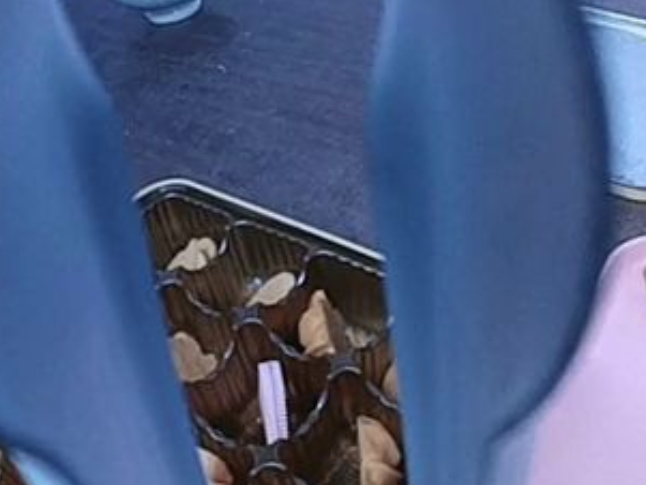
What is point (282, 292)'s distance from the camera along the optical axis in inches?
11.72

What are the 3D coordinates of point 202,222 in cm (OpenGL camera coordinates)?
(-5.5, 0.9, -32.9)

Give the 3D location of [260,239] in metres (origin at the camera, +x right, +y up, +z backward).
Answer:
(-0.026, 0.001, -0.306)

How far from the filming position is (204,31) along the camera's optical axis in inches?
22.17

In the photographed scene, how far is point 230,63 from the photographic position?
0.518 meters

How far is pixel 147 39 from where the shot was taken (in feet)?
1.869

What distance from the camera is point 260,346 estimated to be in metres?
0.263

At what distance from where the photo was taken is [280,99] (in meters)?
0.471

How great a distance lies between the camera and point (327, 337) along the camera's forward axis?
0.266 meters

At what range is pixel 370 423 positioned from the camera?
0.241 meters

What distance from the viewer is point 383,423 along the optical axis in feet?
0.794

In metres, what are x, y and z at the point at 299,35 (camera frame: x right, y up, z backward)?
(-0.018, 0.156, -0.534)

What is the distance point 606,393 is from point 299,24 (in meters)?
0.381

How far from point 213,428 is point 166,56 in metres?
0.366
